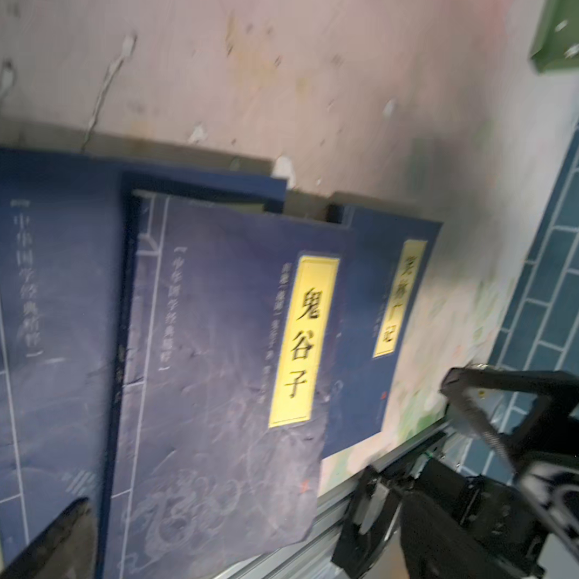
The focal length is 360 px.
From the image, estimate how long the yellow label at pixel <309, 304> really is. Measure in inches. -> 3.6
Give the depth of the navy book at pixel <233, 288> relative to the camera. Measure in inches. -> 6.4
